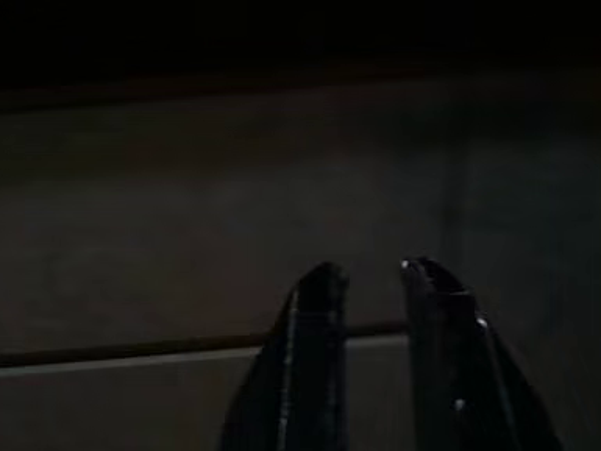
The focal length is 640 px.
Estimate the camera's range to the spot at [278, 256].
roughly 0.379 m
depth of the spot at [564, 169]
roughly 0.344 m
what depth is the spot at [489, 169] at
roughly 0.342 m
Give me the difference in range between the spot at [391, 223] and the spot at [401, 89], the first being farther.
roughly 0.053 m
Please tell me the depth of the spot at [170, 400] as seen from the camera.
roughly 0.465 m
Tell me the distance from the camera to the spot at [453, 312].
roughly 0.090 m
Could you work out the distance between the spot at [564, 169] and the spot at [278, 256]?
roughly 0.169 m
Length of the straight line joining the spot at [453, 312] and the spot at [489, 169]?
roughly 0.269 m
